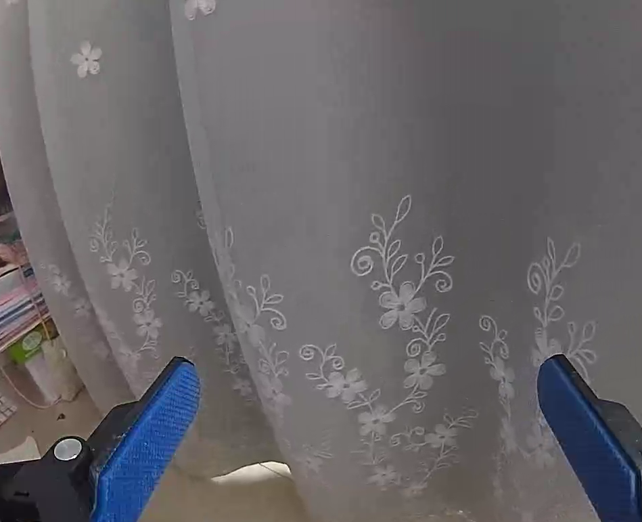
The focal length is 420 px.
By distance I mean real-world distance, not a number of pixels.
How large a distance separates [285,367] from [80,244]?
1.020 ft

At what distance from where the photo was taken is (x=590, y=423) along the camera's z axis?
0.07 meters

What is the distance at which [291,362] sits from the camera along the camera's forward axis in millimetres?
323

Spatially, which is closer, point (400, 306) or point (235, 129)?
point (235, 129)

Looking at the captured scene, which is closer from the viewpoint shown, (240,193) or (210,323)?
(240,193)

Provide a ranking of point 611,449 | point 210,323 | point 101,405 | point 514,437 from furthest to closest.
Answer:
point 101,405 > point 210,323 > point 514,437 > point 611,449

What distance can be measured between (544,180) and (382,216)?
0.377 feet

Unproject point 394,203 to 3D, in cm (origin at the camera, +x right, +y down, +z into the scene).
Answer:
(4.9, -3.9, 27.7)

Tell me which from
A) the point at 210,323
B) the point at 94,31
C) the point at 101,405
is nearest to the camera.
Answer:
the point at 94,31

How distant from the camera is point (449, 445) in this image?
1.261 feet

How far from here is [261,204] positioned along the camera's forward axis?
0.27 meters

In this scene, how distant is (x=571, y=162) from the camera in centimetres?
17.1

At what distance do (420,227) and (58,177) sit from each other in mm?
418

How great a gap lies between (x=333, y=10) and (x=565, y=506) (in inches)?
14.33

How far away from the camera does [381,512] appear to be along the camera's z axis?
432 millimetres

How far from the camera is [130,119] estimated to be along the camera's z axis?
1.286 feet

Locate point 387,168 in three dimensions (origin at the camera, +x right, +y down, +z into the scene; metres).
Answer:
(0.043, -0.061, 0.267)

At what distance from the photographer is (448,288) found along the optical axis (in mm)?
306

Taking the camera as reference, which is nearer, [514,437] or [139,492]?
[139,492]

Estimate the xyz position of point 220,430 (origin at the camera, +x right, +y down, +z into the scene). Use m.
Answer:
(-0.159, 0.259, 0.591)

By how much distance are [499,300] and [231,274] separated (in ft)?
0.65

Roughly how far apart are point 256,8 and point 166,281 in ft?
1.15

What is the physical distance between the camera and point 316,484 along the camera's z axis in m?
0.41
